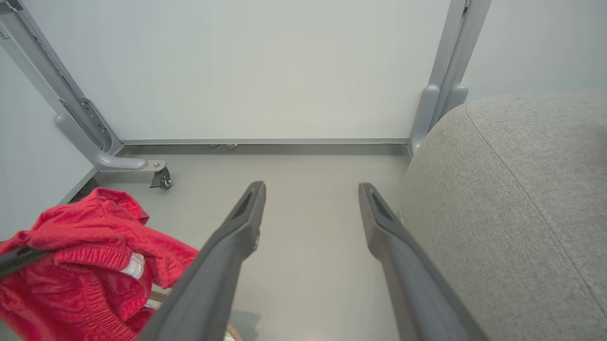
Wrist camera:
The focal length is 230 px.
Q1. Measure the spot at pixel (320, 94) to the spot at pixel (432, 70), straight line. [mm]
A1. 265 millimetres

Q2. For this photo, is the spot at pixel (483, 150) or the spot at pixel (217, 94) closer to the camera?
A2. the spot at pixel (483, 150)

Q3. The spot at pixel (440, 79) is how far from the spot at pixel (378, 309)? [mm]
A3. 521 millimetres

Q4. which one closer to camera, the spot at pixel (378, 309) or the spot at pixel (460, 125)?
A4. the spot at pixel (460, 125)

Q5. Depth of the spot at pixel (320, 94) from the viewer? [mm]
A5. 596 millimetres

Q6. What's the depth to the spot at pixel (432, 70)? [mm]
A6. 532 millimetres

